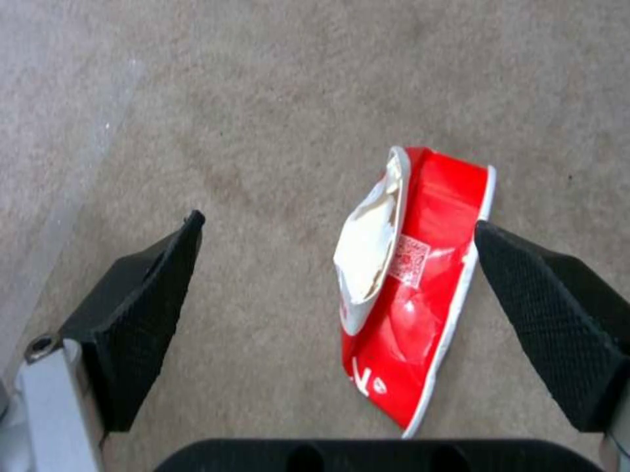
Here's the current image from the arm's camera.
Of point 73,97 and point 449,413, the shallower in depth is point 449,413.
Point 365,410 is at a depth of 25.8 cm.
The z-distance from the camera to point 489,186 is 24.6 cm.
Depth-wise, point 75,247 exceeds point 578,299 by 27.6 cm.
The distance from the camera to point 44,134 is 39.6 cm.
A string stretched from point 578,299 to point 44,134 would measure 52.9 cm.
